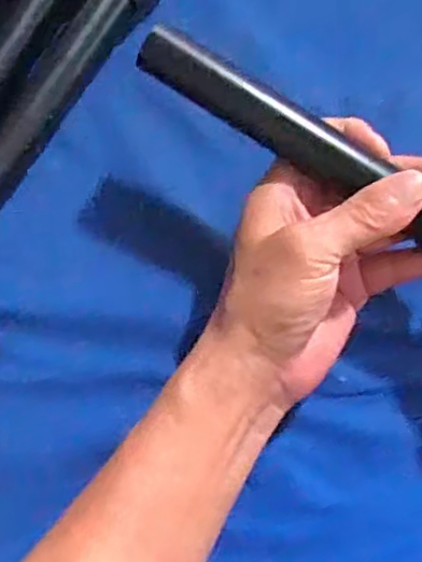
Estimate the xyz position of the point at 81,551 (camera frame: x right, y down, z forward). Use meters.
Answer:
(-0.055, 0.116, 0.300)

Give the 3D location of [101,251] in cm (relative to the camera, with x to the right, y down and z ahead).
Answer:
(-6.1, -1.7, 39.7)

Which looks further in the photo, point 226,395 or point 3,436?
point 3,436

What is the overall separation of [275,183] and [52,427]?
6.61 inches

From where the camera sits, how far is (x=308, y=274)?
304mm

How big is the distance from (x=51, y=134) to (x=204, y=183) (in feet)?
0.296

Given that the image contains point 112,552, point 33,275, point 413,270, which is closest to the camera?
point 112,552

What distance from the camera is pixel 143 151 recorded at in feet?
1.332

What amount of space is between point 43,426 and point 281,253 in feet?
0.515

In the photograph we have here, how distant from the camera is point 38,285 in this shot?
0.388 meters

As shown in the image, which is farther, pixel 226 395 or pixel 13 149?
pixel 13 149

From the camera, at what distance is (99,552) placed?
300mm

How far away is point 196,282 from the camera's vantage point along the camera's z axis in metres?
0.389

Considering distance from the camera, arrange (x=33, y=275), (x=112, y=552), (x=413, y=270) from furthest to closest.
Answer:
(x=33, y=275) > (x=413, y=270) > (x=112, y=552)

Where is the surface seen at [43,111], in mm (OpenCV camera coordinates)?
(-93, -94, 397)

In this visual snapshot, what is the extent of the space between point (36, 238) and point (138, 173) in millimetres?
68

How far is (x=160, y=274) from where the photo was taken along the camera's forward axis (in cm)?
39.2

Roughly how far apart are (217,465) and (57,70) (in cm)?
23.2

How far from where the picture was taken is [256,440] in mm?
338

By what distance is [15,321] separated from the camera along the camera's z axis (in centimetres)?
38.0

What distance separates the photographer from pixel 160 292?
38.8cm

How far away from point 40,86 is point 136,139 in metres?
0.060

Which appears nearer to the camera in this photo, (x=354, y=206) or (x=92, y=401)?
(x=354, y=206)
